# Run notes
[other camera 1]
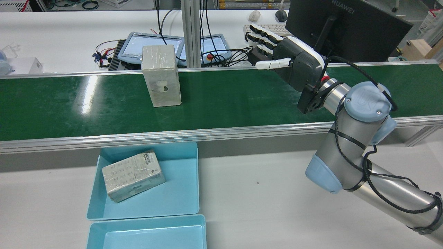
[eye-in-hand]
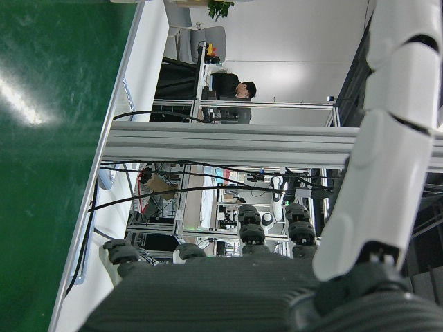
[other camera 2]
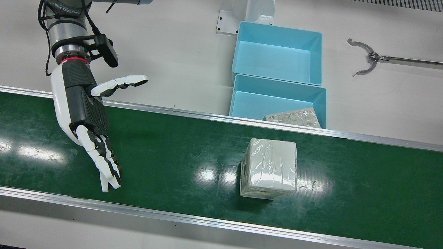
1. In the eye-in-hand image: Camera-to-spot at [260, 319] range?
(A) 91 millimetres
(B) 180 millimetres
(A) 91 millimetres
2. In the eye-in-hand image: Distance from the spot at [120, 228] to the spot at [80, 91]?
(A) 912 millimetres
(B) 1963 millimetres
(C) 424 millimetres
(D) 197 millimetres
(A) 912 millimetres
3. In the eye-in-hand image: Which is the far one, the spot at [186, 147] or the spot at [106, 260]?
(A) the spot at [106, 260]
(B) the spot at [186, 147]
(B) the spot at [186, 147]
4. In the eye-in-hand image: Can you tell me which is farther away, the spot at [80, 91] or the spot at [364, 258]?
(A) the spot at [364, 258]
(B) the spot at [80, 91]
(B) the spot at [80, 91]
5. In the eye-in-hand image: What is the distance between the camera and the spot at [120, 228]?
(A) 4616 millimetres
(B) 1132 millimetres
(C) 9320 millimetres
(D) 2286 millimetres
(B) 1132 millimetres
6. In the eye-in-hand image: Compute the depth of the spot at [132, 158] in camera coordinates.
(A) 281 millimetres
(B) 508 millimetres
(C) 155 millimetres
(B) 508 millimetres
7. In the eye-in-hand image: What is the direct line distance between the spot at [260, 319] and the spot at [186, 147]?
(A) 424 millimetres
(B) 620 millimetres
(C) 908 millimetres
(A) 424 millimetres
